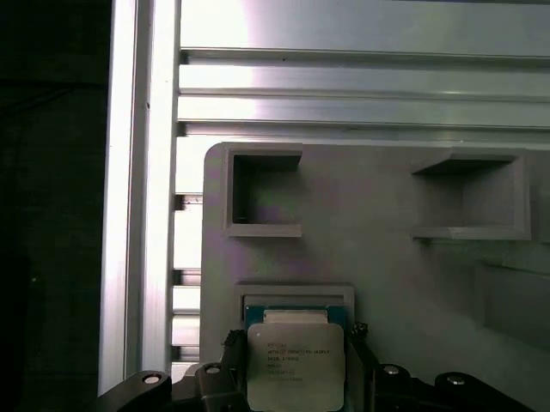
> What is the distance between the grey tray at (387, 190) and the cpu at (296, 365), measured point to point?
Straight line: 9.7 centimetres.
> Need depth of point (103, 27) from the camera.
103.3 centimetres.
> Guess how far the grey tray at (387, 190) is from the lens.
17.7 centimetres.
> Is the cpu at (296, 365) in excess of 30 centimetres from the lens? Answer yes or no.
no
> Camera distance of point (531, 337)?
14.1 centimetres or so.
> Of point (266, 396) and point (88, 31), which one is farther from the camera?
Point (88, 31) sits farther back.
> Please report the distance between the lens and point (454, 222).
Depth: 17.6 centimetres.
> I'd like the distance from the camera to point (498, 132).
Its depth is about 18.8 centimetres.
